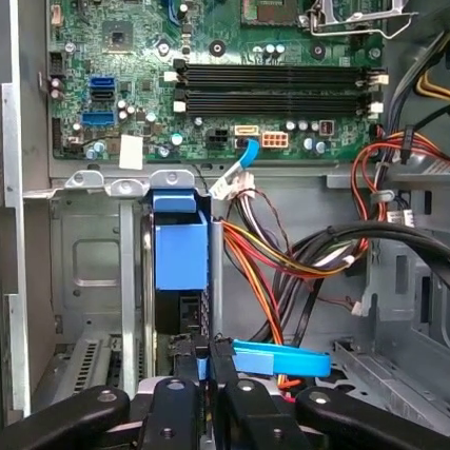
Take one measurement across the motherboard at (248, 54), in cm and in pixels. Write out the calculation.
Physical span ≈ 24.5 cm
Endpoints: (49, 54), (380, 54)
Apparent span = 380 - 49 = 331 px
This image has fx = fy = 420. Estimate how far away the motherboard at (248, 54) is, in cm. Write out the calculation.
Distance from the camera = focal length * physical span / apparent span = 420 * 24.5 / 331 = 31.1 cm
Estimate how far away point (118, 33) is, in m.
0.30
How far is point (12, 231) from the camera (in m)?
0.15
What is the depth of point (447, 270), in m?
0.23
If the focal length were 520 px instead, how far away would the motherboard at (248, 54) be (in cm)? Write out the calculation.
Distance from the camera = focal length * physical span / apparent span = 520 * 24.5 / 331 = 38.5 cm
